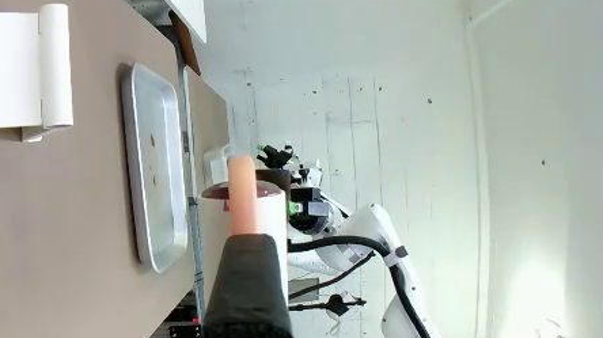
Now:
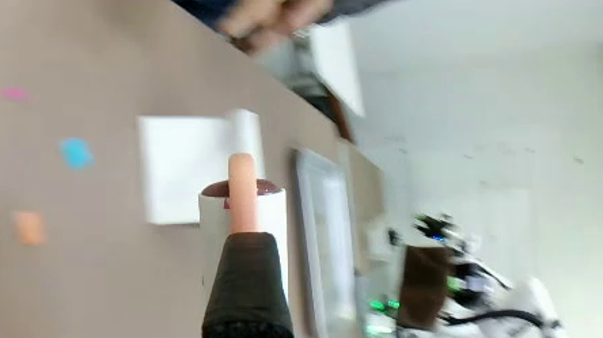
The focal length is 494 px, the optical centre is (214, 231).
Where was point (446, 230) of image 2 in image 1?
[286, 159]
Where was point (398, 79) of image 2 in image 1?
[249, 11]
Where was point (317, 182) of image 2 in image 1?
[150, 102]
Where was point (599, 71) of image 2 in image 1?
[458, 18]
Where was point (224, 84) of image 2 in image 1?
out of view
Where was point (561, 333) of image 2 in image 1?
[406, 260]
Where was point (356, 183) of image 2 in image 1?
[196, 110]
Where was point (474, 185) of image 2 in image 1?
[320, 119]
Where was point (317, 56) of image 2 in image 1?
out of view
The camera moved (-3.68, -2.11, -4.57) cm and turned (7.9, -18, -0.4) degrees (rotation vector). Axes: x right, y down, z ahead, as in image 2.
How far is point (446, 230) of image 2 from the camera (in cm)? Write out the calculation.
Match in image 1: (286, 159)
Lens distortion: too large to triangulate
Depth ≈ 218.7 cm
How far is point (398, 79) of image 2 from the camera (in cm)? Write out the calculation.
Match in image 1: (249, 11)
Lens distortion: too large to triangulate
Depth ≈ 360.5 cm
